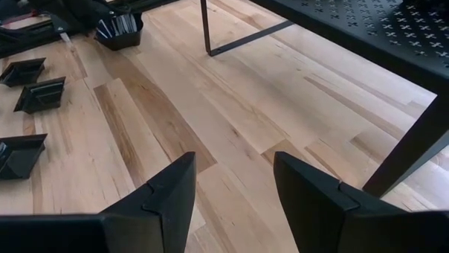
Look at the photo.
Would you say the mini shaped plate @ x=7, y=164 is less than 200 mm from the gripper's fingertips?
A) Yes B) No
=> B
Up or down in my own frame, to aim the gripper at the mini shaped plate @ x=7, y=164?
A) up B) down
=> B
